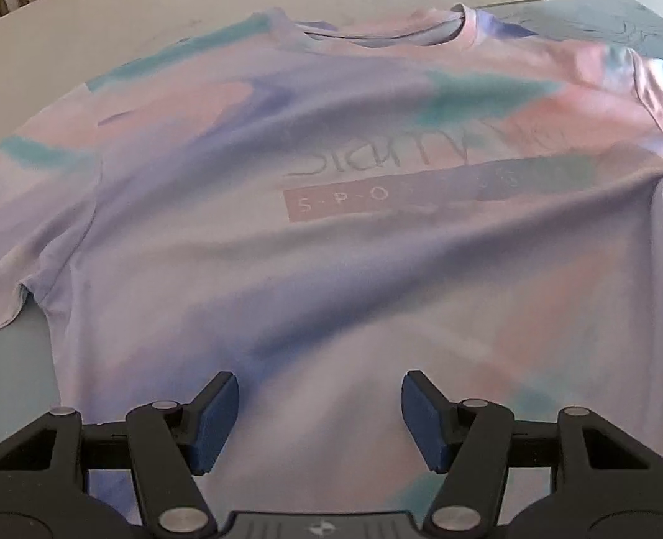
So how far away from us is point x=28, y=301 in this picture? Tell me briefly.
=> The camera sees point x=28, y=301 at a depth of 17.5 cm.
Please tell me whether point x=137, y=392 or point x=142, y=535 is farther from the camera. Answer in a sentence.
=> Depth comparison of point x=137, y=392 and point x=142, y=535: the farther is point x=137, y=392.
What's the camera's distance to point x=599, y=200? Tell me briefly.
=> The distance between the lens and point x=599, y=200 is 21.5 cm.
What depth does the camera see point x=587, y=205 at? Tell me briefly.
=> The scene depth at point x=587, y=205 is 21.3 cm.
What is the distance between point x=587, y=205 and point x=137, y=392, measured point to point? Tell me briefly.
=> The distance from point x=587, y=205 to point x=137, y=392 is 22.3 cm.
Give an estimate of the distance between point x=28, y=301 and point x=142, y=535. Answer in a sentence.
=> A straight line from point x=28, y=301 to point x=142, y=535 would be 16.1 cm long.
